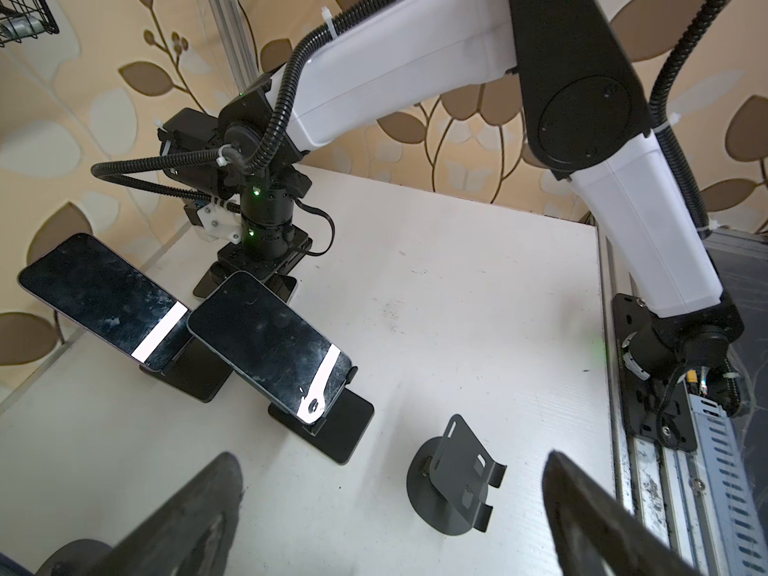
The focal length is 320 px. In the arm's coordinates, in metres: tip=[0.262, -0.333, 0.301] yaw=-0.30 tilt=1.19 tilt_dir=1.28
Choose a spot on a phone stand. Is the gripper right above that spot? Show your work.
Phone stand: at (453, 471)
Where the gripper would land: (398, 556)
Error right in the picture ≈ 0.049 m
Error up in the picture ≈ 0.048 m
Picture right, in the arm's axes = (cos(yaw), sin(yaw)) = (cos(-0.30), sin(-0.30)) = (0.955, -0.296)
Picture up, in the arm's axes = (-sin(yaw), cos(yaw)) = (0.296, 0.955)
Move = error right × picture right + error up × picture up = 0.049 × (0.955, -0.296) + 0.048 × (0.296, 0.955) = (0.061, 0.031) m
Goal = tip + move = (0.262, -0.333) + (0.061, 0.031) = (0.323, -0.302) m
Length of the move = √(0.061² + 0.031²) = 0.068 m
Lined up (within 0.02 m)? 0.068 ≥ 0.02, so no
